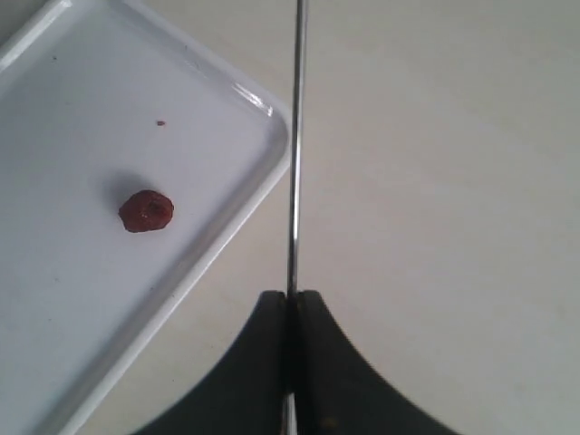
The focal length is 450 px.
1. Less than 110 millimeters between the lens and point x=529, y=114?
No.
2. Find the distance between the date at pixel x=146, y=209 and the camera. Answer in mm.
Looks like 242 millimeters.
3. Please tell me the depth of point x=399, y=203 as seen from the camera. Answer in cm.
Roughly 25.7 centimeters from the viewpoint.
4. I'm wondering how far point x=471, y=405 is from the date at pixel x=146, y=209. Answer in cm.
Somewhere around 19.8 centimeters.
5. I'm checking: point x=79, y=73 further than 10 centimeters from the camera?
Yes.
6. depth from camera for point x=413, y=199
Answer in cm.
It's roughly 25.7 centimeters from the lens.
